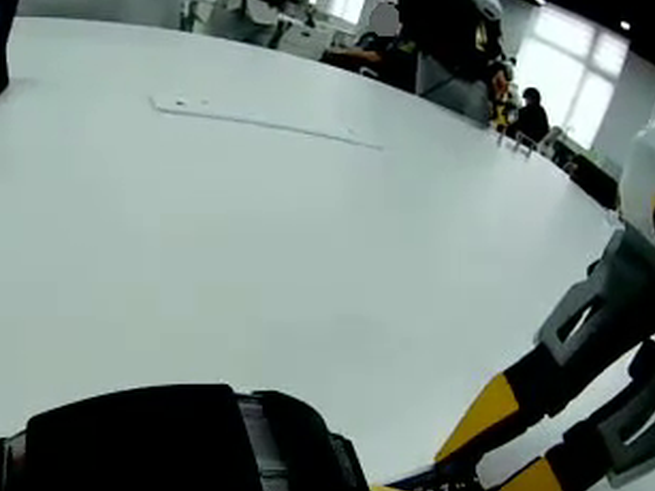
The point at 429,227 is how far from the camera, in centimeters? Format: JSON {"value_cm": 43.5}
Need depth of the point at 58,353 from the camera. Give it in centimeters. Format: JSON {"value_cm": 15.4}
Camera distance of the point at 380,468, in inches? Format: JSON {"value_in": 7.1}
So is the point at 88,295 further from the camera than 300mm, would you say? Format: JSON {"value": false}
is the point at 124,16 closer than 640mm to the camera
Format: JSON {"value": false}
